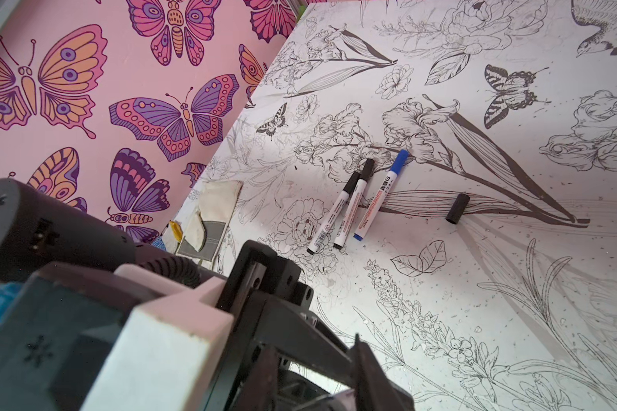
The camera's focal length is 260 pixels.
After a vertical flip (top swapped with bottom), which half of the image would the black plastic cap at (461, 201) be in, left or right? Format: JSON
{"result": "right"}

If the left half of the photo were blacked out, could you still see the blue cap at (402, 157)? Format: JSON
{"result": "yes"}

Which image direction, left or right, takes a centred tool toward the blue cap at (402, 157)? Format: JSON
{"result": "right"}

